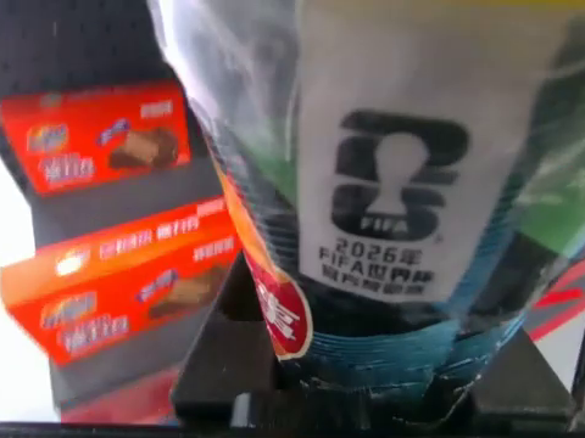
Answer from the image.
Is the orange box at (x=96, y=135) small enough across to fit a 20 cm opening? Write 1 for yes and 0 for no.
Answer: 1
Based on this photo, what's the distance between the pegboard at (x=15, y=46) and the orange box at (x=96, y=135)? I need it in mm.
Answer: 92 mm.
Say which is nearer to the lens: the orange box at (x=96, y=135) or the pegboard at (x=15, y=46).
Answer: The pegboard.
